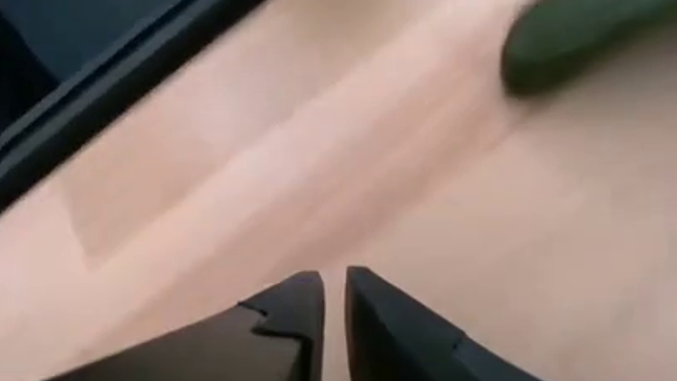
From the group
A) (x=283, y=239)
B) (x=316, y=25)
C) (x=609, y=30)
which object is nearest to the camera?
(x=609, y=30)

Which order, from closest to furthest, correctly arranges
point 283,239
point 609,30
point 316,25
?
point 609,30
point 283,239
point 316,25

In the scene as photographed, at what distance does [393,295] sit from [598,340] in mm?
46

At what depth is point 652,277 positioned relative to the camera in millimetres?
109

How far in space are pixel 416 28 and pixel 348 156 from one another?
40mm

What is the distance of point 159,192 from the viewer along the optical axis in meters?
0.155

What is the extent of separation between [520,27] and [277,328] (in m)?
0.090

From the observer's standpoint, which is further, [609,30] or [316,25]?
[316,25]

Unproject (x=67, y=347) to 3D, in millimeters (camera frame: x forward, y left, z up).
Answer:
(145, 78, -45)

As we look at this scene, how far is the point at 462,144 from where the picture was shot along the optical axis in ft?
0.435

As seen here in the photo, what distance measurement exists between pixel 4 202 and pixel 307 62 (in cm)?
11.4

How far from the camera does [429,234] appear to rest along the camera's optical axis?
0.415ft

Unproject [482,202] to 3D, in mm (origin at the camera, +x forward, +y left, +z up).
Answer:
(126, -33, -3)

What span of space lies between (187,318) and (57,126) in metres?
0.082

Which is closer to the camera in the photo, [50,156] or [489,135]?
[489,135]

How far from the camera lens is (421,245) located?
12.6 cm

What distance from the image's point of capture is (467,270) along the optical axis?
121 mm

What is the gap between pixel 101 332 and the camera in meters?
0.143

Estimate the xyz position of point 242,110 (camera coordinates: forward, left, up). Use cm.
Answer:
(15.7, 2.9, 2.4)

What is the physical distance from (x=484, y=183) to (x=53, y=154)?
0.136 meters

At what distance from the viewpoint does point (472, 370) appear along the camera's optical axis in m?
0.066

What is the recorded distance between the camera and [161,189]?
0.510ft

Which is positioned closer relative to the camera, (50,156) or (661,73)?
(661,73)
